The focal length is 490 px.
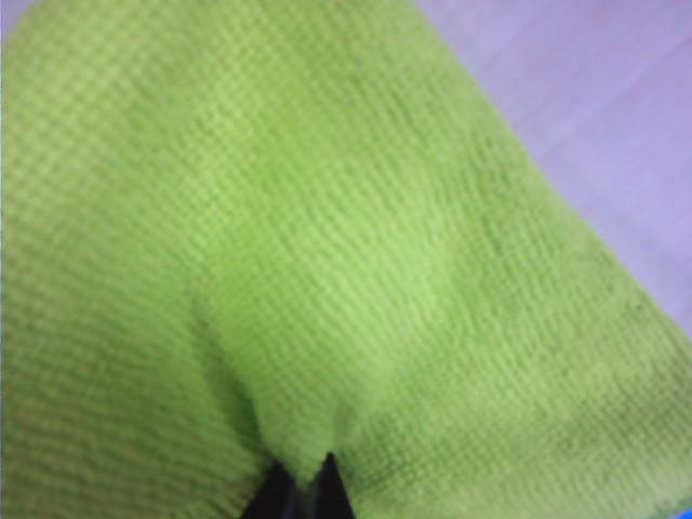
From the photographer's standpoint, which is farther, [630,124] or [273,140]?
[630,124]

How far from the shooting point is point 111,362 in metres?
0.08

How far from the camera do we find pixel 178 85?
7.9cm

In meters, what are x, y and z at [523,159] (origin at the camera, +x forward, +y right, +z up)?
(0.096, 0.033, 0.020)

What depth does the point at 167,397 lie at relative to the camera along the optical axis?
87 mm

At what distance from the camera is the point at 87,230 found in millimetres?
78

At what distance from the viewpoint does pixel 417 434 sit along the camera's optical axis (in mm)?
98

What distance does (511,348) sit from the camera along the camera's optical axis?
0.10 m

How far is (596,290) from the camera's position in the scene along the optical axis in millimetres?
105

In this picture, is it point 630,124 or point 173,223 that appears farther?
point 630,124

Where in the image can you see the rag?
(325, 216)

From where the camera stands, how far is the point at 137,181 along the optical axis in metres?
0.08

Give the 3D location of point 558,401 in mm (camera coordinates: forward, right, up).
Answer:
(106, 44, -30)

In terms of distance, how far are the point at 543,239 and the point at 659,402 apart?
4.7 centimetres

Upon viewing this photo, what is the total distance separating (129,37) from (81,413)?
6.1 centimetres

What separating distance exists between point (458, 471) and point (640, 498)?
4.4cm

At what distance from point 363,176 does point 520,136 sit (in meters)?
0.04
